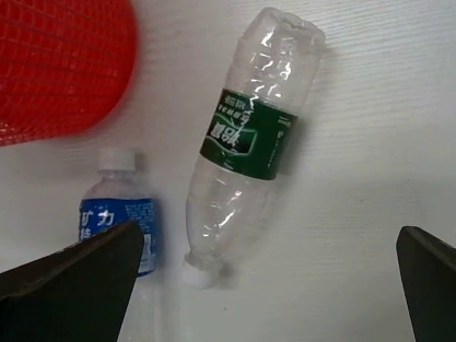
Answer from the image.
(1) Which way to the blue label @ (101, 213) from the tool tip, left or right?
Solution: Left
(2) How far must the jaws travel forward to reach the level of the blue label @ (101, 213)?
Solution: Approx. 12.8 centimeters
